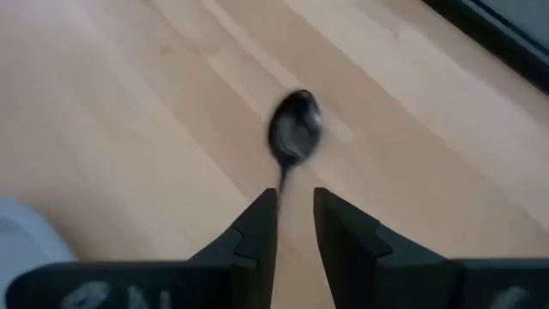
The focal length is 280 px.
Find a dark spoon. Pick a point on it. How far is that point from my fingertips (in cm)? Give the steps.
Where the fingertips would meet: at (301, 201), depth ≈ 10.9 cm
Dark spoon: at (296, 120), depth ≈ 21.0 cm
Ahead = object depth - fingertip depth = 21.0 - 10.9 = 10.1 cm
Right of the fingertips ≈ 0.6 cm
Down from the fingertips ≈ -4.3 cm
Straight-line distance = √(ahead² + right² + down²) = √(10.1² + 0.6² + (-4.3)²) = 11.0 cm
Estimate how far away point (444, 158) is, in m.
0.204
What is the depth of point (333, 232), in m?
0.086
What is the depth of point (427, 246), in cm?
18.6
